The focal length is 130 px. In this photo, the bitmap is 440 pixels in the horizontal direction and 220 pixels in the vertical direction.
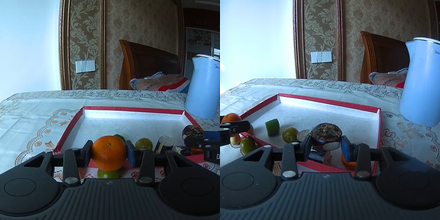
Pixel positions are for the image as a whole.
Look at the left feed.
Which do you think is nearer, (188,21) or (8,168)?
(8,168)

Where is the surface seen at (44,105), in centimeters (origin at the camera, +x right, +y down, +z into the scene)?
(-25.8, -1.8, 45.4)

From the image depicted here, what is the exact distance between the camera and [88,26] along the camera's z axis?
83.6cm

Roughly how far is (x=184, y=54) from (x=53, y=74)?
10.490 ft

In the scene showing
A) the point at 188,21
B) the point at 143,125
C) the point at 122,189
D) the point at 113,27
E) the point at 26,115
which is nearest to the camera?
the point at 122,189

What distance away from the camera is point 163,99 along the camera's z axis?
54.7 cm

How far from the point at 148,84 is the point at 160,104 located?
683mm

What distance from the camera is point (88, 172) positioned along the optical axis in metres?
0.20

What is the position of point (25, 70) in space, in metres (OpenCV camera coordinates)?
(-0.574, -0.276, 0.695)

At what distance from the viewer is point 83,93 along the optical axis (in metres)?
0.59

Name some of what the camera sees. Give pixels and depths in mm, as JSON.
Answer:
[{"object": "green fruit", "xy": [109, 174], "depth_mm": 168}, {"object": "dark brown fruit", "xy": [192, 130], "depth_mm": 184}, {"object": "worktop", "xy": [25, 115], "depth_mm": 378}, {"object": "tray", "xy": [69, 128], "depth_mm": 274}, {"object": "pale blue kettle", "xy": [206, 88], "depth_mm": 354}]

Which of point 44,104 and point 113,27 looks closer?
point 44,104

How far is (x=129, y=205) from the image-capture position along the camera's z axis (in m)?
0.04

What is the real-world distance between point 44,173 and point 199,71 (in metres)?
0.51

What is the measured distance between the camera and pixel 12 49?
0.58 m

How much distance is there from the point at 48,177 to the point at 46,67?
0.89 metres

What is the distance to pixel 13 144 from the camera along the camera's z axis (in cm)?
24.1

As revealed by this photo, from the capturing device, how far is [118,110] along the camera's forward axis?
362 millimetres
